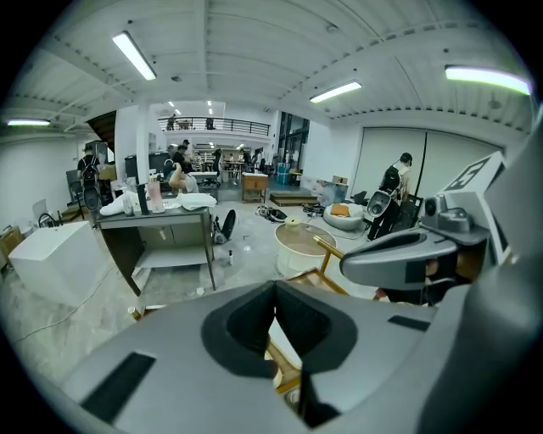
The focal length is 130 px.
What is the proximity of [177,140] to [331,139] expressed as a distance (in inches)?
238.21

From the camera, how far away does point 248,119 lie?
5.443 metres

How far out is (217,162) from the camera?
341.1cm

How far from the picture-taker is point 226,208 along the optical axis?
2.833 metres

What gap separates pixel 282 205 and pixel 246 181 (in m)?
1.113

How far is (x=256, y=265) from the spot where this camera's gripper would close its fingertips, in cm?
134.6

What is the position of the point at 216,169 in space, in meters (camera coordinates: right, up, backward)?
(-1.610, 1.407, -3.440)

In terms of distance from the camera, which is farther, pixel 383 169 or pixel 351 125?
pixel 351 125

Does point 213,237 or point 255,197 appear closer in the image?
point 213,237

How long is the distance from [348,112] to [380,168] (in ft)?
5.830

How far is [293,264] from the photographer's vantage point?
1.004 meters

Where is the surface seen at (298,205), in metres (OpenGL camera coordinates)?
(0.736, 0.353, -3.550)

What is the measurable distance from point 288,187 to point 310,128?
250.4 cm

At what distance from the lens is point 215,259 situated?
4.453 feet

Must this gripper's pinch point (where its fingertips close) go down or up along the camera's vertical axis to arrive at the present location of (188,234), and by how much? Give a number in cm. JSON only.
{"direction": "down", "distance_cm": 10.8}

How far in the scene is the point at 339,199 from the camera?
10.797ft

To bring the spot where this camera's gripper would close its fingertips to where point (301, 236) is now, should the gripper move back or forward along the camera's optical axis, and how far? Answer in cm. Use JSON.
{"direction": "forward", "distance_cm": 122.4}

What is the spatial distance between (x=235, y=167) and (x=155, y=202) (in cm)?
467.7

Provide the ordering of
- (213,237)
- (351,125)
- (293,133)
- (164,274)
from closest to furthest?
(164,274)
(213,237)
(351,125)
(293,133)

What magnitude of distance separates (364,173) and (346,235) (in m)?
2.014

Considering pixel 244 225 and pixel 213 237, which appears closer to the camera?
pixel 213 237

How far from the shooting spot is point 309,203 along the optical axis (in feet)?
12.222

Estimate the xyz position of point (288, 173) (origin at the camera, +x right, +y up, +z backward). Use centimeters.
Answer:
(63.6, 178.6, -491.9)

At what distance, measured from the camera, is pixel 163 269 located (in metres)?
1.075

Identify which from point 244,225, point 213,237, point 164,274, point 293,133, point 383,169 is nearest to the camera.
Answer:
point 164,274

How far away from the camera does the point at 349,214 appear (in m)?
2.434

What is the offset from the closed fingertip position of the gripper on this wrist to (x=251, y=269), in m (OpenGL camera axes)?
(-0.226, -0.493, -1.195)
